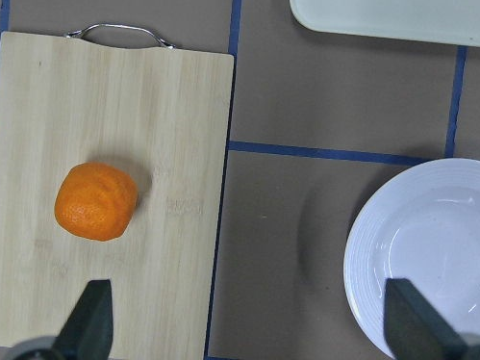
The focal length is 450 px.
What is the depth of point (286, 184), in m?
0.481
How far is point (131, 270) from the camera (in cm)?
47.5
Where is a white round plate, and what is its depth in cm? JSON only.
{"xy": [436, 227], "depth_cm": 48.1}
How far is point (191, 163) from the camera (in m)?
0.467
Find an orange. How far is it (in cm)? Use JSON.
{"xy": [96, 195], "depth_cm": 40.7}
